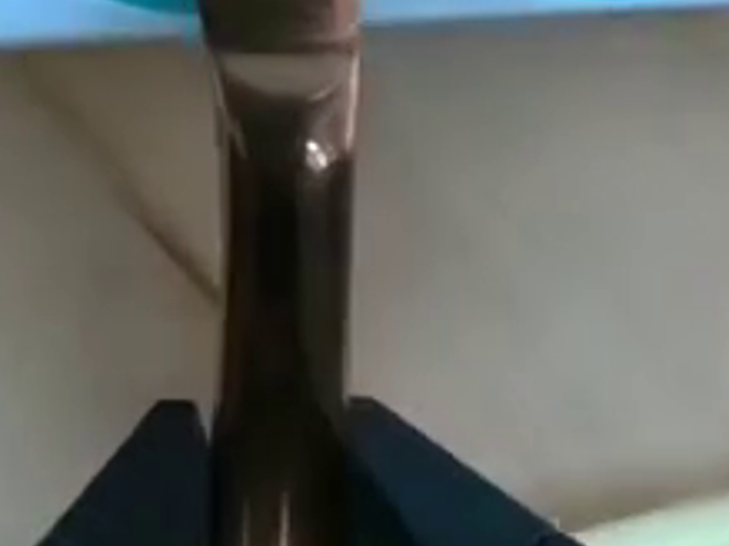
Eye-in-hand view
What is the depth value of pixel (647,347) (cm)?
12.3 cm

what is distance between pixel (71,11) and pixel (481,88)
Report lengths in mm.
41 mm

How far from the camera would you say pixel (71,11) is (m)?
0.092 m

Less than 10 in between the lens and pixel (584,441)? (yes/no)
yes

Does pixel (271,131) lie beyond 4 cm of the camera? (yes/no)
yes

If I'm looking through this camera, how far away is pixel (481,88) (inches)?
4.3 in

